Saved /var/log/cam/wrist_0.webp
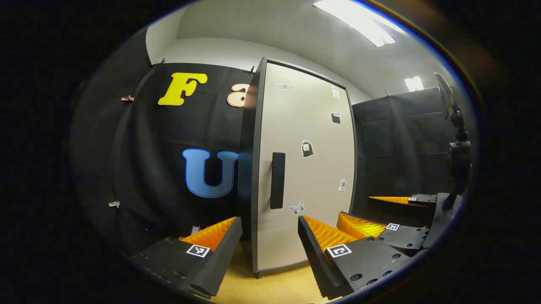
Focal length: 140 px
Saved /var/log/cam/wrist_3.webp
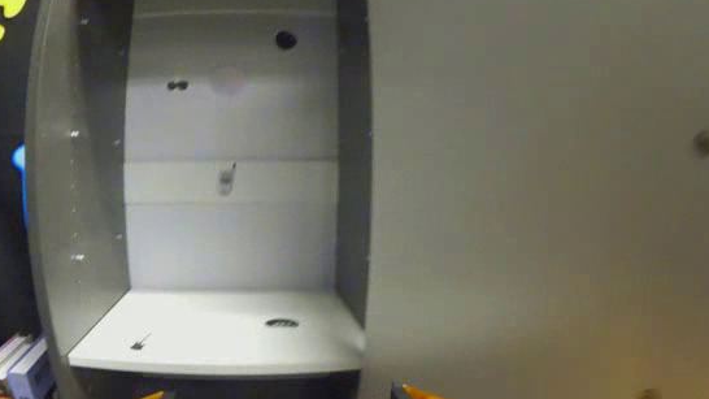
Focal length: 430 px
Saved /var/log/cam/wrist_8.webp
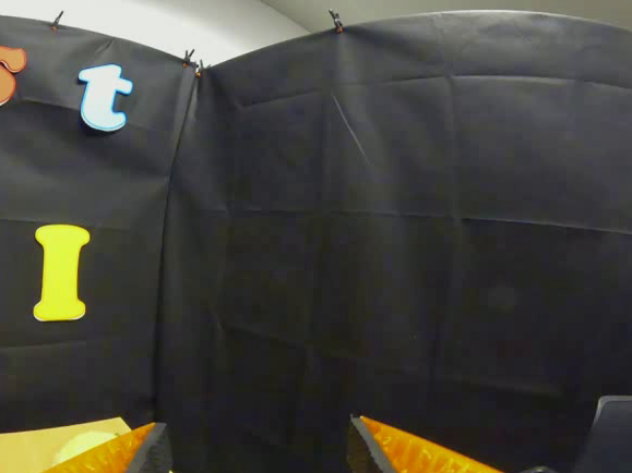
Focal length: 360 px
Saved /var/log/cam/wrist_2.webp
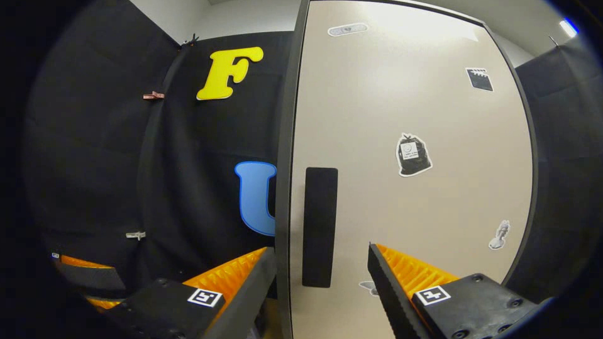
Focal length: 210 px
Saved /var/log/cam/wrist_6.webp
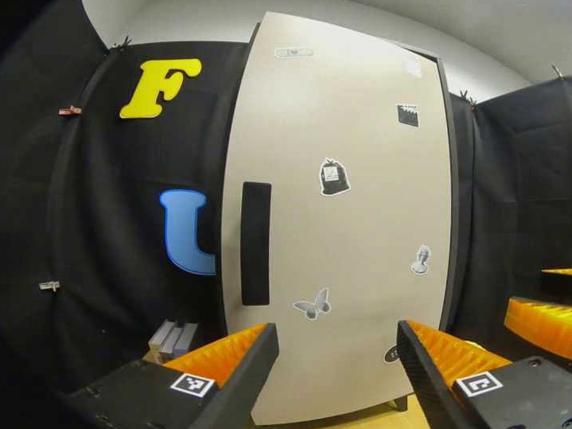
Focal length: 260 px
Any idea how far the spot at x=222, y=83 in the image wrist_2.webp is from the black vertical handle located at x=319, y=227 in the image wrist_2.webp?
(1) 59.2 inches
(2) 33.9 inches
2
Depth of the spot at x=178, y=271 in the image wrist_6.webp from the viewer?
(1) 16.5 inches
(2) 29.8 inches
2
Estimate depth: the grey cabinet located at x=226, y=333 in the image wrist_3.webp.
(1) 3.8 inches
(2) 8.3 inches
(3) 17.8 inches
3
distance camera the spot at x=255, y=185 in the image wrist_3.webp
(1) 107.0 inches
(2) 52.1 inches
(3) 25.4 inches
3
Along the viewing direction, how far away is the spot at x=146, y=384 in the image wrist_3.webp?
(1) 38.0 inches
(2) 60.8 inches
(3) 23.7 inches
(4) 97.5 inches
3
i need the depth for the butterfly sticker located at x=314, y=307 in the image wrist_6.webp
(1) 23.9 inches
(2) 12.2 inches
2
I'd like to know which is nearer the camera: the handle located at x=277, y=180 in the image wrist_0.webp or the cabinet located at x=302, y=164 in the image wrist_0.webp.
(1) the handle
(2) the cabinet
1
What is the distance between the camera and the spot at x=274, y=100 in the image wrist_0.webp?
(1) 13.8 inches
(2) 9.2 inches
1
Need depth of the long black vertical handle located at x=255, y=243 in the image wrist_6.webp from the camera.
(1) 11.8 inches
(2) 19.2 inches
1
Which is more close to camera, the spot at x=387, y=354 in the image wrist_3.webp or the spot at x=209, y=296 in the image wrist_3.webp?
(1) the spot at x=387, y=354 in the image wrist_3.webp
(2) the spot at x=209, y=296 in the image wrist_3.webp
1
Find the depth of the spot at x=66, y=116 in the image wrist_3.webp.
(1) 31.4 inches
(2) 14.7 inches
2
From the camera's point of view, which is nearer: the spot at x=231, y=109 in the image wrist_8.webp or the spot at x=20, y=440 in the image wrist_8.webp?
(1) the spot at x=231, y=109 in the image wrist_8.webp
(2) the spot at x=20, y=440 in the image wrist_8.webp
2
